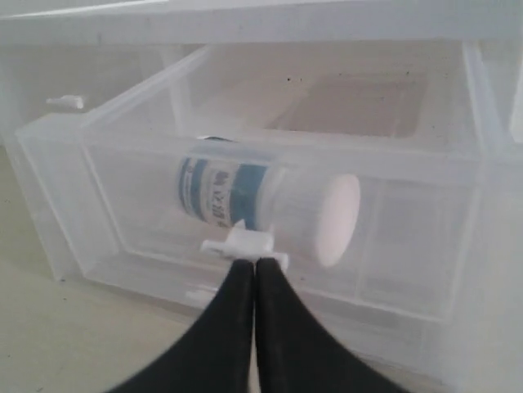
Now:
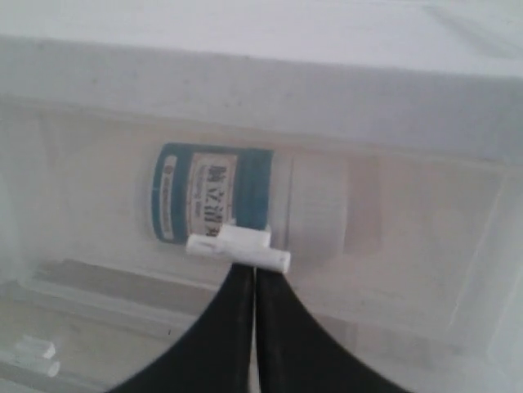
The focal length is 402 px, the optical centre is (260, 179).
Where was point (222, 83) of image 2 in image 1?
[312, 17]
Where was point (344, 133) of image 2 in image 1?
[378, 35]
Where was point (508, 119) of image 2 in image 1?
[463, 14]
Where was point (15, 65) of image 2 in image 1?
[204, 25]
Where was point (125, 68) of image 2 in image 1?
[262, 18]
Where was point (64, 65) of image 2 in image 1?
[230, 21]
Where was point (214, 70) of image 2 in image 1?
[308, 11]
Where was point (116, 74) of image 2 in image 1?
[257, 21]
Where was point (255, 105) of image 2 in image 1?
[330, 27]
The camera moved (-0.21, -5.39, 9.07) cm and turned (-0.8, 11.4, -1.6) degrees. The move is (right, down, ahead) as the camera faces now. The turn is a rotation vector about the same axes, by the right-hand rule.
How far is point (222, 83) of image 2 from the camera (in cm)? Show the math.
In image 1: (312, 17)
Lens distortion: small
Without the rotation = (312, 17) rotated by (0.8, -11.4, 1.6) degrees = (236, 12)
Disparity in y = 12 - 83 = -71 px
Pixels from centre = 12 - 179 = -167 px
Depth = (focal length * move down - pixels from centre * move ahead) / disparity = (402 * (-5.39) - (-167) * 9.07) / (-71) = (-2166.78 - (-1514.69)) / (-71) = -652.09 / (-71) = 9.2 cm
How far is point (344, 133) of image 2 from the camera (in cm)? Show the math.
In image 1: (378, 35)
Lens distortion: small
Without the rotation = (378, 35) rotated by (0.8, -11.4, 1.6) degrees = (299, 36)
Disparity in y = 36 - 133 = -97 px
Pixels from centre = 36 - 179 = -143 px
Depth = (focal length * move down - pixels from centre * move ahead) / disparity = (402 * (-5.39) - (-143) * 9.07) / (-97) = (-2166.78 - (-1297.01)) / (-97) = -869.77 / (-97) = 9.0 cm
